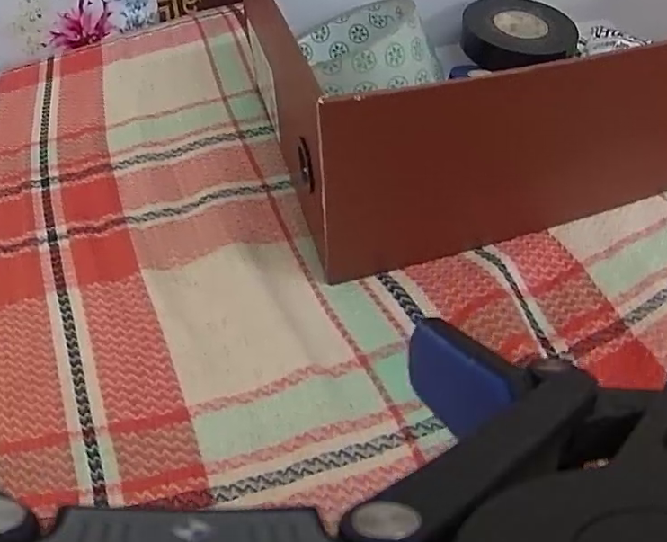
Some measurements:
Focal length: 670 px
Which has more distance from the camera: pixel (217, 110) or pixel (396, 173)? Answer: pixel (217, 110)
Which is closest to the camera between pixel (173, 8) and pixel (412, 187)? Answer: pixel (412, 187)
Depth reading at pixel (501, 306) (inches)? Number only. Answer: 11.4
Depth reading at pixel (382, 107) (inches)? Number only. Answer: 9.5
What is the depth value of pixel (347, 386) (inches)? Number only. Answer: 10.7
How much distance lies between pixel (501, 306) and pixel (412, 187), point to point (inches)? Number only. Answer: 2.6
